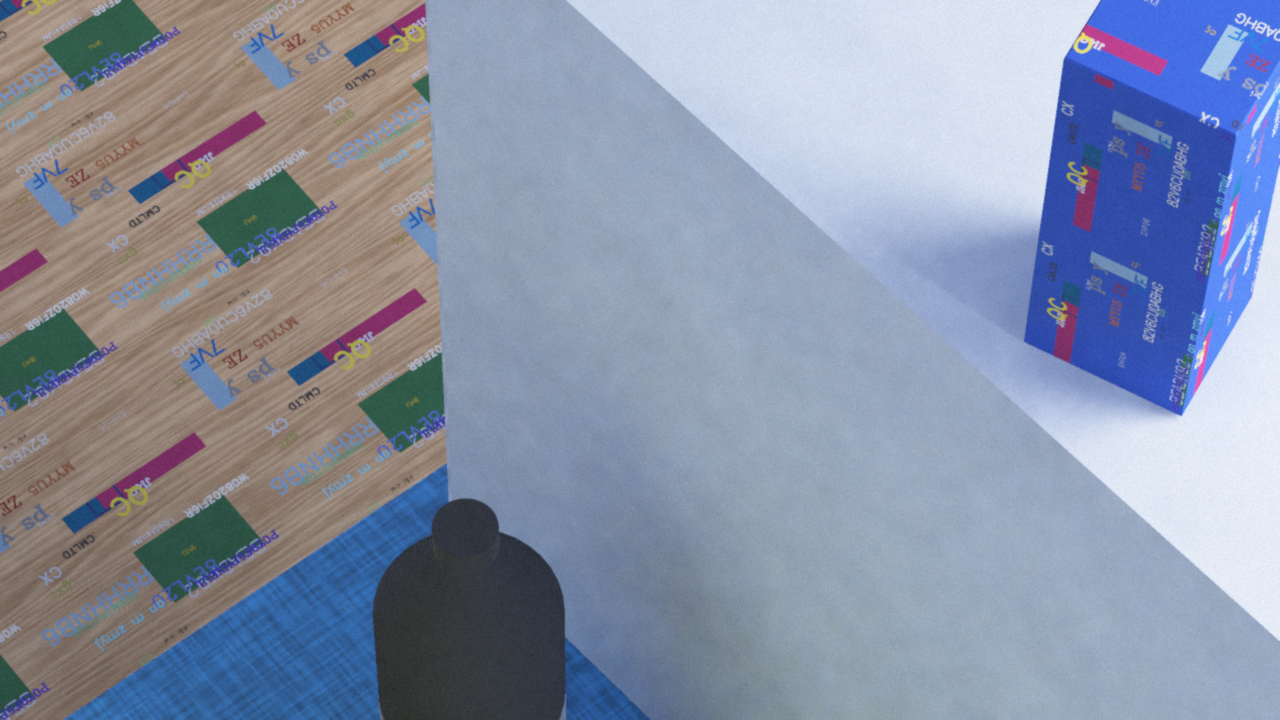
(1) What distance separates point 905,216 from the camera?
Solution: Approximately 7 feet
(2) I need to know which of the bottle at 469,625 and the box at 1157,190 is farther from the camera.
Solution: The bottle
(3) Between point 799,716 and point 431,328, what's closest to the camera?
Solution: Point 799,716
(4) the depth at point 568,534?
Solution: Approximately 8 feet
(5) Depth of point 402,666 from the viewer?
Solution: Approximately 8 feet
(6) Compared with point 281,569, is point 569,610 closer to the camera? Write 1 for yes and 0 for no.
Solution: 1
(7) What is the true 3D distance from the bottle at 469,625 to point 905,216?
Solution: Approximately 1 foot
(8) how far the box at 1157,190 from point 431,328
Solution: Approximately 6 feet
